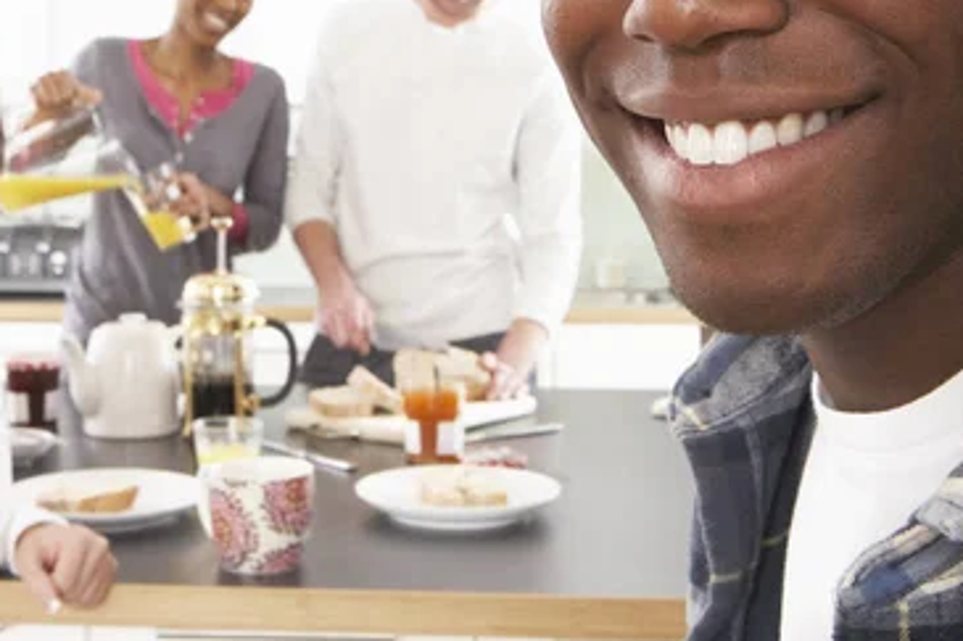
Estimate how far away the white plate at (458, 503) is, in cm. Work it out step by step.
Edges: (354, 493), (561, 493)
True span ≈ 19.9 cm
Span in pixels = 561 - 354 = 207 px
Focal length ≈ 1530 px
Distance from the camera = focal length · true span / span in pixels = 1530 · 19.9 / 207 = 147.1 cm
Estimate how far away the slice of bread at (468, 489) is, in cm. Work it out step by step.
Edges: (418, 491), (507, 491)
True span ≈ 8.5 cm
Span in pixels = 507 - 418 = 89 px
Distance from the camera = focal length · true span / span in pixels = 1530 · 8.5 / 89 = 146.1 cm
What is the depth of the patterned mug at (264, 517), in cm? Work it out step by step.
Edges: (257, 456), (257, 579)
True span ≈ 10.5 cm
Span in pixels = 579 - 456 = 123 px
Distance from the camera = focal length · true span / span in pixels = 1530 · 10.5 / 123 = 130.6 cm
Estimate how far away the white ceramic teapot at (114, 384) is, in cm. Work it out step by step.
Edges: (125, 314), (125, 440)
True span ≈ 15.7 cm
Span in pixels = 440 - 314 = 126 px
Distance from the camera = focal length · true span / span in pixels = 1530 · 15.7 / 126 = 190.6 cm
